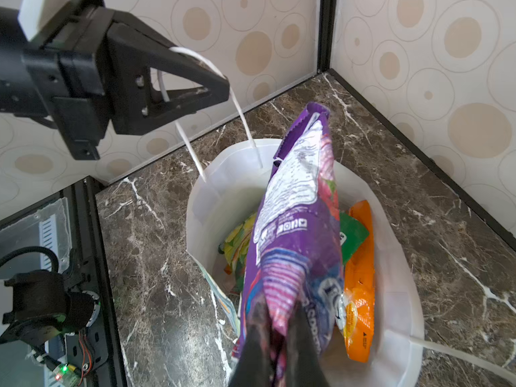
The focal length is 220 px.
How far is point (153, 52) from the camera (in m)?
0.145
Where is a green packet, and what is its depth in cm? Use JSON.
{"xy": [353, 232], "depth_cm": 21.8}
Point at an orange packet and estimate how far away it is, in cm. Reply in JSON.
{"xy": [360, 266], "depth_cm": 21.3}
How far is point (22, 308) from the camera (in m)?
0.310
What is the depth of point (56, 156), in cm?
51.4
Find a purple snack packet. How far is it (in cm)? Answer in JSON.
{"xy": [293, 262], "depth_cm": 8.7}
